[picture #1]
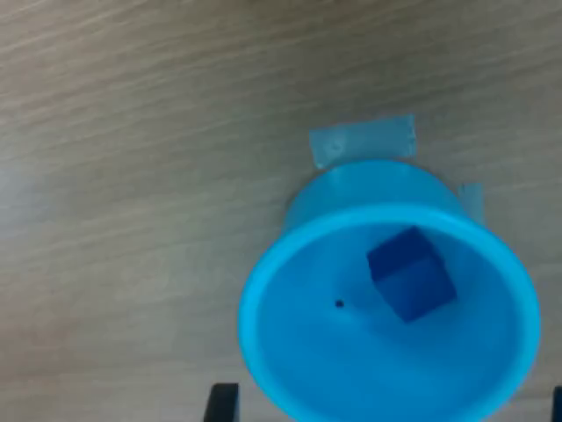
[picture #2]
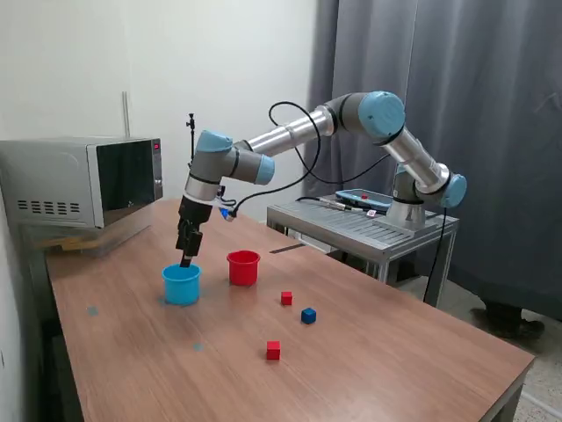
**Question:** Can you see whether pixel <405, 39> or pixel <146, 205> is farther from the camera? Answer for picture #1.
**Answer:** Pixel <146, 205>

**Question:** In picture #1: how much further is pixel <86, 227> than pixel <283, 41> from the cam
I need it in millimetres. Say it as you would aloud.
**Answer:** Forty-six millimetres

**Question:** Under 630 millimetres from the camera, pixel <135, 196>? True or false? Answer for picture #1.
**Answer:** True

